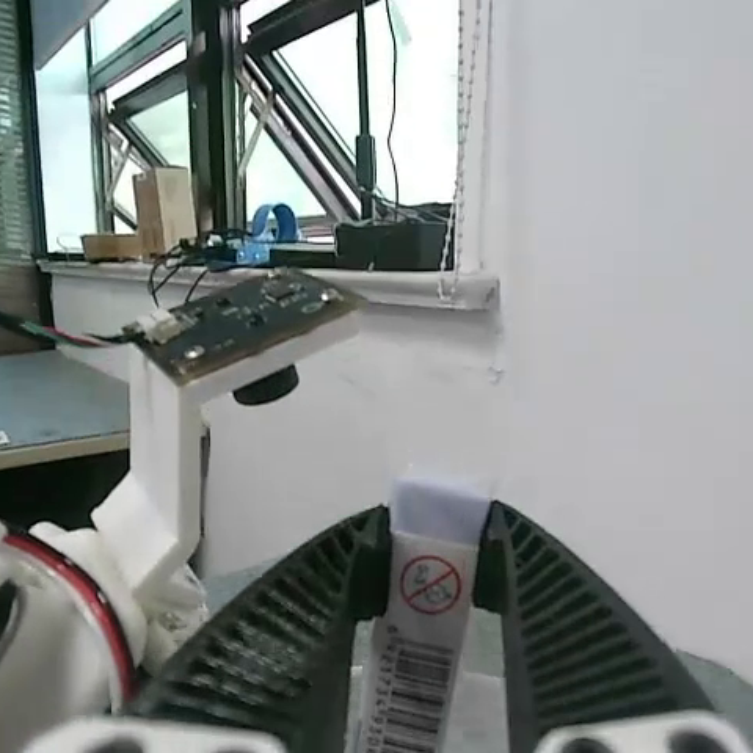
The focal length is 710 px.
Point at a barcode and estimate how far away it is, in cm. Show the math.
Pixel: (422, 667)
Endpoints: (389, 695), (444, 705)
Span in the image = √((444 − 389)² + (705 − 695)²) = 56 px
True span ≈ 1.0 cm
Distance = focal length × true span / span in the image = 710 × 1.0 / 56 = 12.7 cm
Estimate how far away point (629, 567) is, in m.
0.584
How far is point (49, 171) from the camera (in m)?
2.547
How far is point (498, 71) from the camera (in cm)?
65.5
